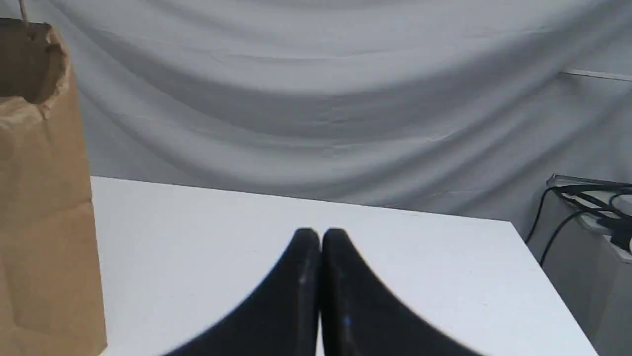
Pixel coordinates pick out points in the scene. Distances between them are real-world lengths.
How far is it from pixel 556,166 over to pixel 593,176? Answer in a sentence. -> The segment joining pixel 556,166 and pixel 593,176 has a length of 3.5 inches.
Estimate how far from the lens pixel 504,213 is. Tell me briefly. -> Pixel 504,213 lies at roughly 45.6 inches from the camera.
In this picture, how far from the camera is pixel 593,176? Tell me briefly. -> The camera is separated from pixel 593,176 by 42.8 inches.
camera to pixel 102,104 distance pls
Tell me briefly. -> Pixel 102,104 has a depth from the camera of 46.8 inches.
